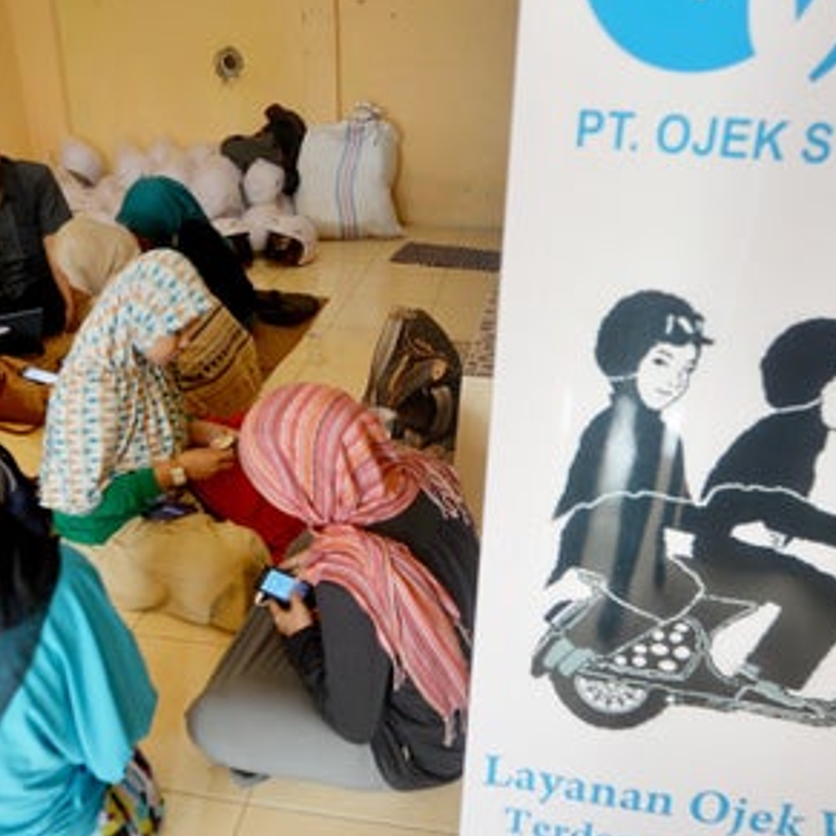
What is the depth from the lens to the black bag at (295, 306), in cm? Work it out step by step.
Opposite edges: (256, 297), (324, 305)
Physical size across the line of sight: about 30.9 cm
Apparent size = sqrt((324 - 256)^2 + (305 - 297)^2) = 68 px
Focal length: about 920 px
Depth = focal length * physical size / apparent size = 920 * 30.9 / 68 = 418.1 cm
